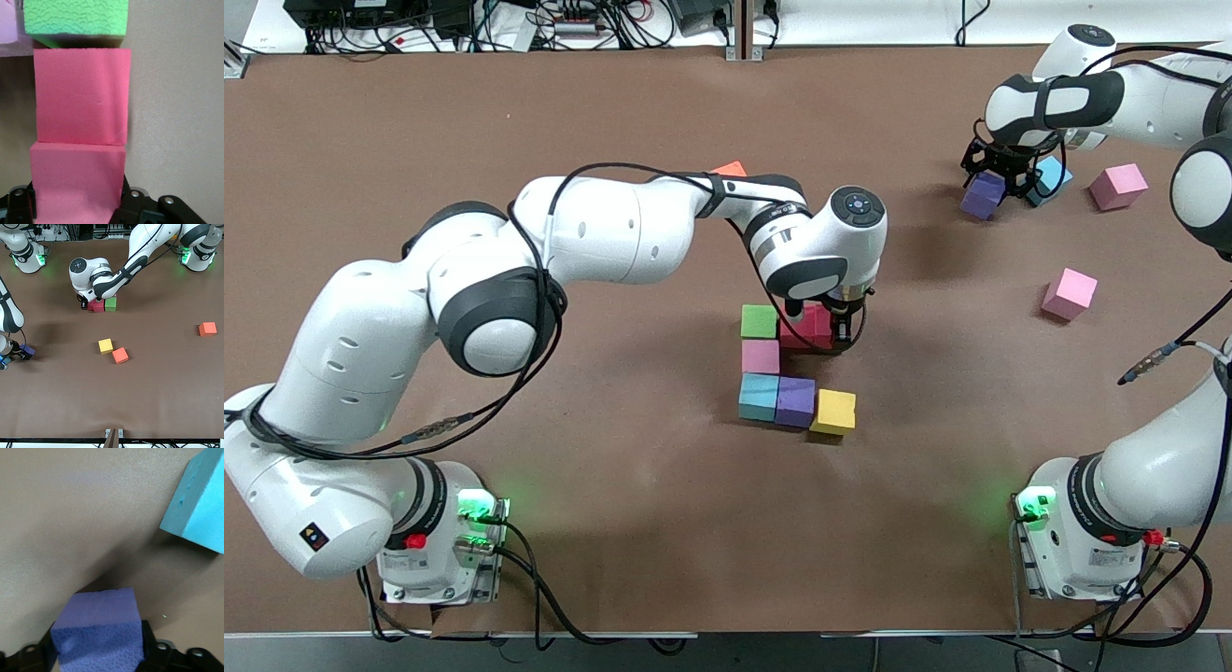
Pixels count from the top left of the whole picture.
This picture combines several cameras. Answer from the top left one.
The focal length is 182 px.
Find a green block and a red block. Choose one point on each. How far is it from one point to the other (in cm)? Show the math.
Green block: pixel (76, 18), depth ≈ 10.3 cm
Red block: pixel (77, 182), depth ≈ 11.2 cm
Difference across the image ≈ 9.7 cm
Depth difference = 11.2 - 10.3 = 0.9 cm
Straight-line distance = sqrt(difference across the image^2 + depth difference^2) = sqrt(9.7^2 + 0.9^2) = 9.7 cm
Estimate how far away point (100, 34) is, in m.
0.104
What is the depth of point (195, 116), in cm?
16.7
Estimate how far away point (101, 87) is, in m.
0.104
